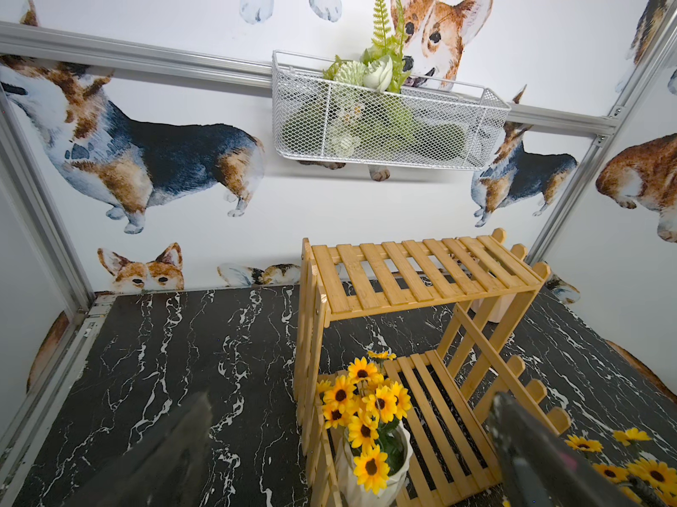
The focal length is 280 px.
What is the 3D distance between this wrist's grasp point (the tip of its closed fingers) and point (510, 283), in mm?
313

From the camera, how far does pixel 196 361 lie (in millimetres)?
515

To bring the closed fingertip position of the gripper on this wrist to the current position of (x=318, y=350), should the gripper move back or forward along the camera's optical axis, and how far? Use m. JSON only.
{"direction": "forward", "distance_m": 0.197}

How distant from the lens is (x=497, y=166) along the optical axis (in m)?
0.688

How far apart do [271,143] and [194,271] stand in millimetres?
324

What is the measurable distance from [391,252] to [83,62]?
1.582ft

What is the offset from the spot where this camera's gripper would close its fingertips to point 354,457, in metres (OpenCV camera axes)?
(0.012, 0.141, 0.188)

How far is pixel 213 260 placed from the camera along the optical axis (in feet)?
2.111

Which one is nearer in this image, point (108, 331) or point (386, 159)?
point (386, 159)

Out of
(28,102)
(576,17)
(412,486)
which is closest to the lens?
(412,486)

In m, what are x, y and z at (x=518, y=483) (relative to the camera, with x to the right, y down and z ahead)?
(0.053, 0.063, 0.082)

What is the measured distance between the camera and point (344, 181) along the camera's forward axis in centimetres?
61.3

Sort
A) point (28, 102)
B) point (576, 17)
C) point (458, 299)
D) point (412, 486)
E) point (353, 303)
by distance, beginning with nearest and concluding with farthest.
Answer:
point (353, 303) < point (458, 299) < point (412, 486) < point (28, 102) < point (576, 17)

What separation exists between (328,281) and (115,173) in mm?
459

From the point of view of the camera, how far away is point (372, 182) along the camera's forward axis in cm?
63.0

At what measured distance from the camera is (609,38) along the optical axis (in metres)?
0.565

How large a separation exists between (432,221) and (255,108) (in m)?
0.483

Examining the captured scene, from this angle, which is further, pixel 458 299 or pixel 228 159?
pixel 228 159

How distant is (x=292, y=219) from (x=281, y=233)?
41mm

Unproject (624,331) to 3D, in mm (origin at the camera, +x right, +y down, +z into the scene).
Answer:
(725, 183, 685)

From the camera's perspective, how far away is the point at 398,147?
1.536 ft

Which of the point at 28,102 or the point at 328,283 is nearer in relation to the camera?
the point at 328,283

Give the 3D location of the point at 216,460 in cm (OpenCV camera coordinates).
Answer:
(-16.8, 26.8, 40.6)

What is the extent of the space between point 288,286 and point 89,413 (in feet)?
1.246

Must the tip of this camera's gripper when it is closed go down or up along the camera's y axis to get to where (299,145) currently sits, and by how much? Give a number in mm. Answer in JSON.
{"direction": "up", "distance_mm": 200}

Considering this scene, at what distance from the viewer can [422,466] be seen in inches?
16.46

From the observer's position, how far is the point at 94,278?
603 millimetres
